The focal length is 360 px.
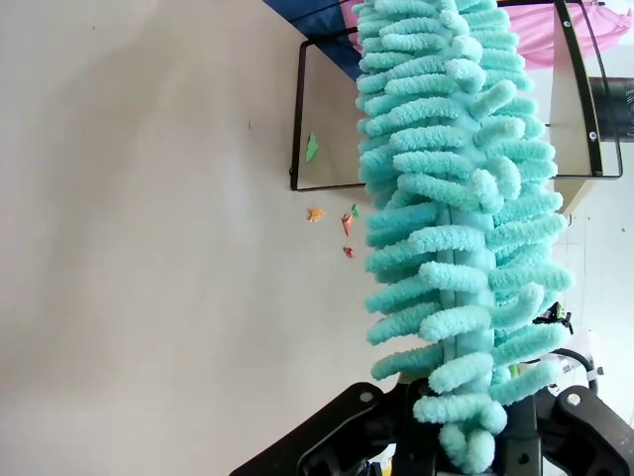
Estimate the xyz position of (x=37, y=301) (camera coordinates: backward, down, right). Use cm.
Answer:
(-20.5, 3.4, -21.5)

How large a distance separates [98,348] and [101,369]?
20 mm

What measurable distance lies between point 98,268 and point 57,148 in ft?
0.365

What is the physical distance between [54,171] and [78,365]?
16.1 centimetres

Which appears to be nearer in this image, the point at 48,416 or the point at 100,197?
the point at 48,416

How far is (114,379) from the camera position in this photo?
28.4cm

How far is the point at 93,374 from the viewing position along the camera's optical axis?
10.17 inches

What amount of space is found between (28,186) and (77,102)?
91mm

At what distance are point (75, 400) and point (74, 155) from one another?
0.674 ft

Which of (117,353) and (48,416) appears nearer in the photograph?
(48,416)

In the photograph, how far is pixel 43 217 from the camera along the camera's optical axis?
8.39 inches

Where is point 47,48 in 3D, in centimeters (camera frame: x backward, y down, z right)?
(-18.8, -16.8, -22.3)

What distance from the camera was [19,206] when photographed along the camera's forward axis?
0.189 meters

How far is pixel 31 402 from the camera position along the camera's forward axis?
184mm

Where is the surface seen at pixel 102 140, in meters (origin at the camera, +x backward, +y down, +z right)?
(-0.270, -0.105, -0.201)

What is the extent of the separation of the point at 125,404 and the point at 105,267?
5.31 inches

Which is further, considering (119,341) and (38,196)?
(119,341)

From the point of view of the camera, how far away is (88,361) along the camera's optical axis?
254 millimetres

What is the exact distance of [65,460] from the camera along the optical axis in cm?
20.3

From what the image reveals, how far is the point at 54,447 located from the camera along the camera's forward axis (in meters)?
0.195

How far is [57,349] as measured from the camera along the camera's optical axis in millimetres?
221
